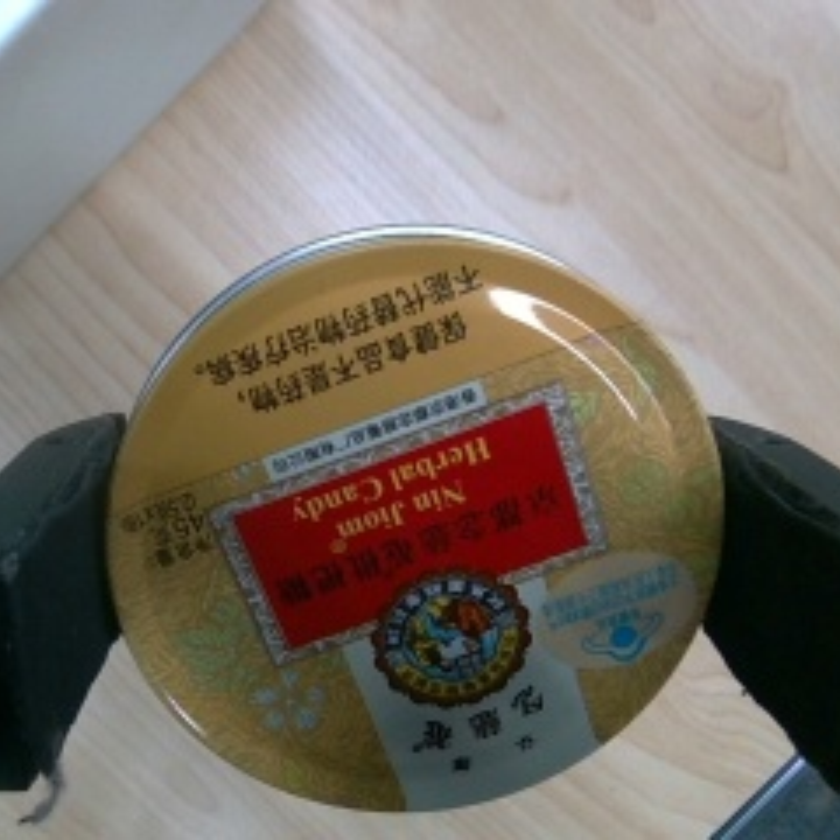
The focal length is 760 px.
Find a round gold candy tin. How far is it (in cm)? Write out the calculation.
Position in the image: (418, 502)
Endpoints: (113, 519), (719, 519)
Apparent size = 719 - 113 = 606 px
Physical size ≈ 5.9 cm
Distance from the camera = focal length · physical size / apparent size = 760 · 5.9 / 606 = 7.4 cm
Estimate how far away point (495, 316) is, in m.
0.067
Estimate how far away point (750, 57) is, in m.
0.240
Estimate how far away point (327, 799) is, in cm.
8.0
